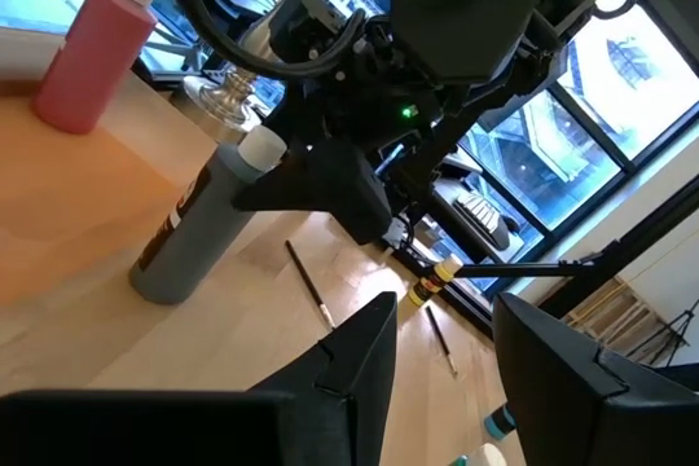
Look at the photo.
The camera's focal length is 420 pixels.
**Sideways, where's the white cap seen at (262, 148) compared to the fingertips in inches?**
4.4 in left, more or less.

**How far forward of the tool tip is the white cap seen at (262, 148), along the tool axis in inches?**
It's 8.1 in.

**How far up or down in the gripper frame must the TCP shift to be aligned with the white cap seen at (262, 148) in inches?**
Around 0.5 in up, I think.

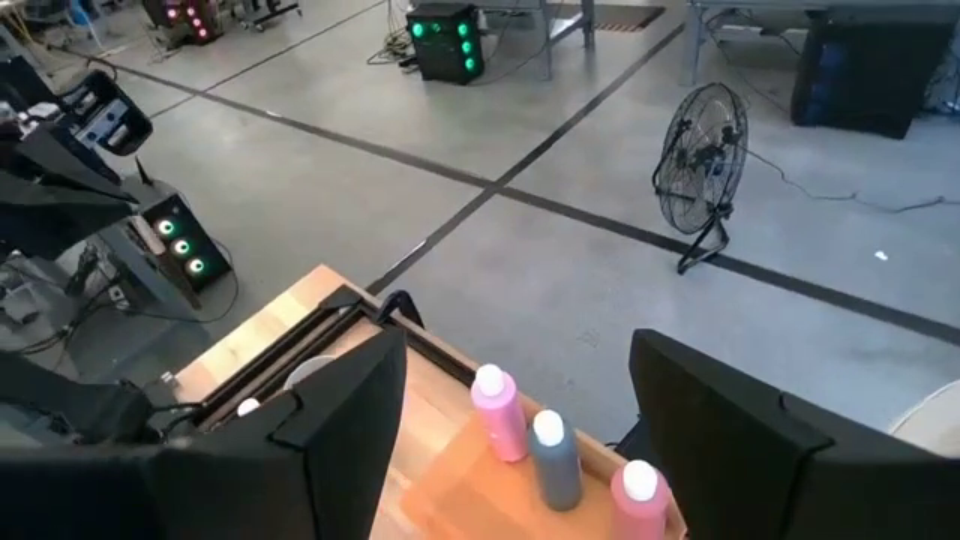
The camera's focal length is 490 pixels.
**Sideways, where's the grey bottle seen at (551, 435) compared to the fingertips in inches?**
2.3 in right, more or less.

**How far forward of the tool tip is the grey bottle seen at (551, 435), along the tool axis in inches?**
It's 11.1 in.

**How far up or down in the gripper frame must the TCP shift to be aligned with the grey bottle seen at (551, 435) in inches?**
Around 10.2 in down, I think.

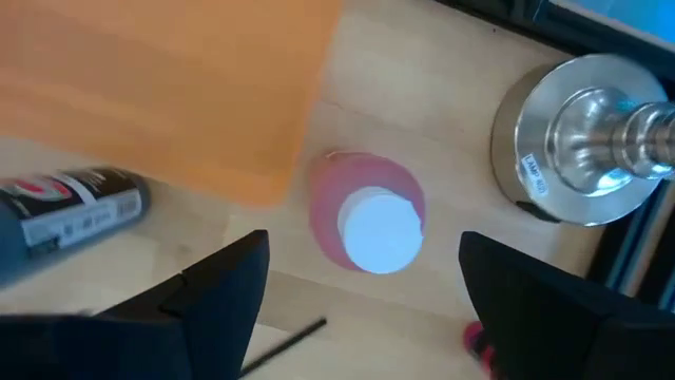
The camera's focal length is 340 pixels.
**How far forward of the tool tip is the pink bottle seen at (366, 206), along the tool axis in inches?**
It's 0.3 in.

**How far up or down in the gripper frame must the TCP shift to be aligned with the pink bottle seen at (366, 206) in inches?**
Around 0.4 in up, I think.

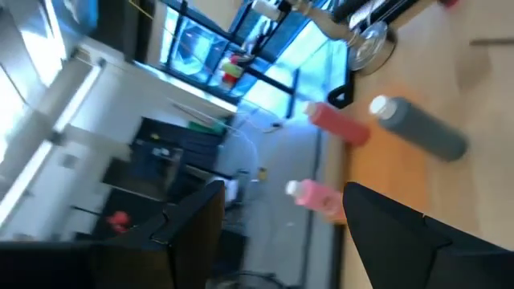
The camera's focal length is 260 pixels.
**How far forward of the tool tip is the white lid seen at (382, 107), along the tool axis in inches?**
It's 9.6 in.

